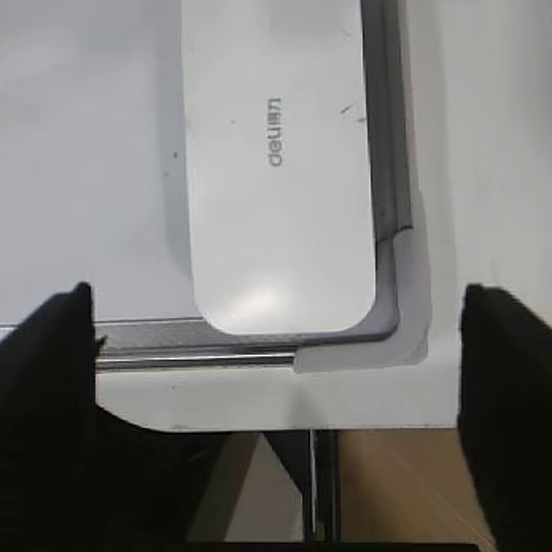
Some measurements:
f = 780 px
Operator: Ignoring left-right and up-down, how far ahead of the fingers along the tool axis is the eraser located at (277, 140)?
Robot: 147 millimetres.
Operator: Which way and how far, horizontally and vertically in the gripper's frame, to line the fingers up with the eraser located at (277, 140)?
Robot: 4 millimetres to the right / 25 millimetres down.
